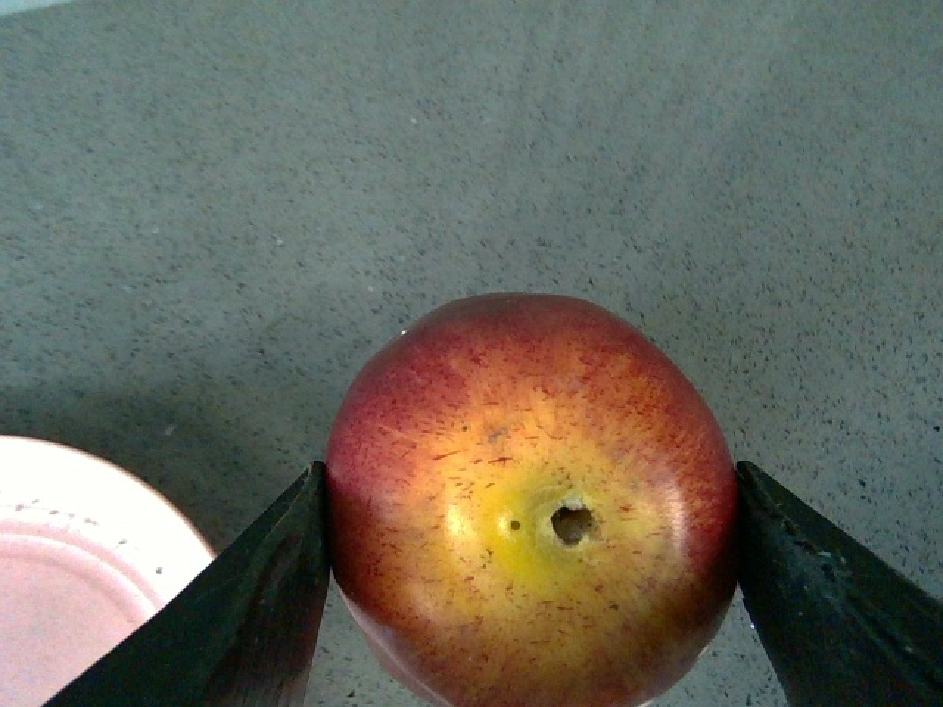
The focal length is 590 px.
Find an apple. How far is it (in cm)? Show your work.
Position in the image: (532, 477)
Edges: (327, 500), (735, 500)
Apparent size = 735 - 327 = 408 px
True size ≈ 6.2 cm
Distance from the camera = focal length · true size / apparent size = 590 · 6.2 / 408 = 9.0 cm
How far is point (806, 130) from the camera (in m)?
0.353
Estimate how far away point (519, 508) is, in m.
0.083
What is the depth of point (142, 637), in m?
0.062
